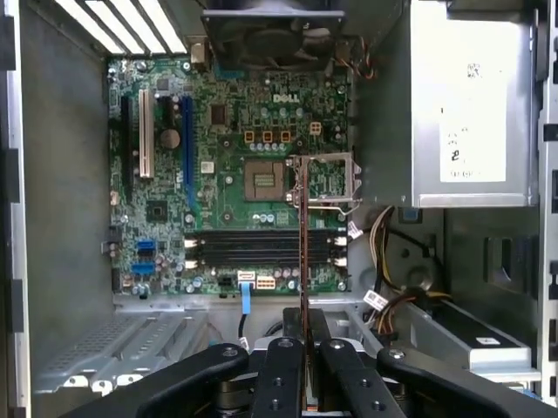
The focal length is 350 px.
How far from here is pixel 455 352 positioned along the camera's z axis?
23.4 cm

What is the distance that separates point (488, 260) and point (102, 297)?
0.335 meters

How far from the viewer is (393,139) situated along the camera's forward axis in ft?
0.807

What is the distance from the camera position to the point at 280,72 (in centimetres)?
35.2

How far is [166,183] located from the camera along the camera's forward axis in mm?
351

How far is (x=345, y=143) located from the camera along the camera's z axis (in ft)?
1.167

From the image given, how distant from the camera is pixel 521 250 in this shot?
0.719 ft

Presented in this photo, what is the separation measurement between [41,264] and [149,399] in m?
0.223

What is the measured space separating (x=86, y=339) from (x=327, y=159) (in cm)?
27.1

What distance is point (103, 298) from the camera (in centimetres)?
33.9

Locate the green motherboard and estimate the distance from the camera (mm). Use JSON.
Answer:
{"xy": [227, 186], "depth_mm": 355}

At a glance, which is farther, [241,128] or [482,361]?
[241,128]

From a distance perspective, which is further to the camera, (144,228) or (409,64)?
(144,228)

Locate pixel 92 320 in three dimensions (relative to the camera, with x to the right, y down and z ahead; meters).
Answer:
(-0.175, 0.100, 0.319)

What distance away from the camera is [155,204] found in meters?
0.353

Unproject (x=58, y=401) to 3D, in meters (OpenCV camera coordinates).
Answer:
(-0.141, 0.120, 0.218)

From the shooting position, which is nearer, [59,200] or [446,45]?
[446,45]

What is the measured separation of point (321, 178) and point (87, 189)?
224mm
